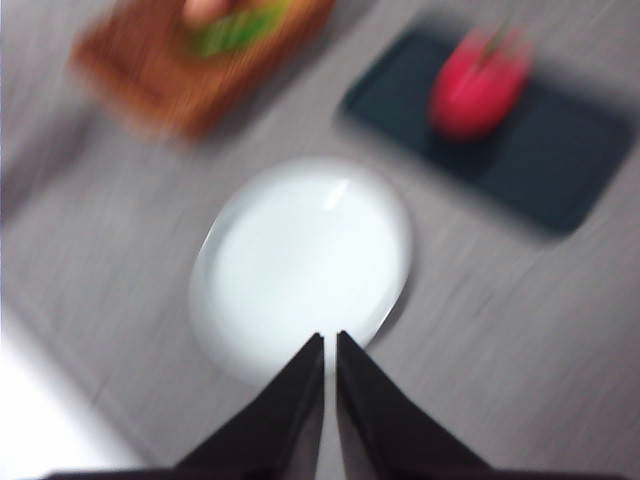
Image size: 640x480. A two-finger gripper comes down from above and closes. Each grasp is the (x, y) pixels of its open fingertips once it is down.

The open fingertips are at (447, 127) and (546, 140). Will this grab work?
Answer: No

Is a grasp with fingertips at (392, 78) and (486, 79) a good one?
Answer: No

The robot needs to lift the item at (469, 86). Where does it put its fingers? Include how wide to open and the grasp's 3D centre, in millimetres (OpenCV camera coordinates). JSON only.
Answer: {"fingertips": [[427, 88], [525, 99]], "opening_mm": 90, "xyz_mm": [139, -136, 427]}

